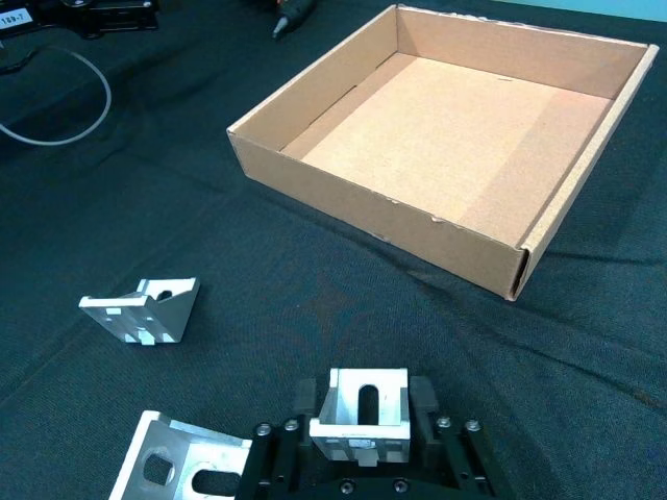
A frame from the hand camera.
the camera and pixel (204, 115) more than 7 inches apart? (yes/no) yes
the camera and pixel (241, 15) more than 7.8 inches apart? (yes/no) yes
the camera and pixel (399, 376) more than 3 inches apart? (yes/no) yes
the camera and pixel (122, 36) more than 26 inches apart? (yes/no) no
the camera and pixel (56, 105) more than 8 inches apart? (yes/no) yes
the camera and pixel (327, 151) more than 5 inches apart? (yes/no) yes
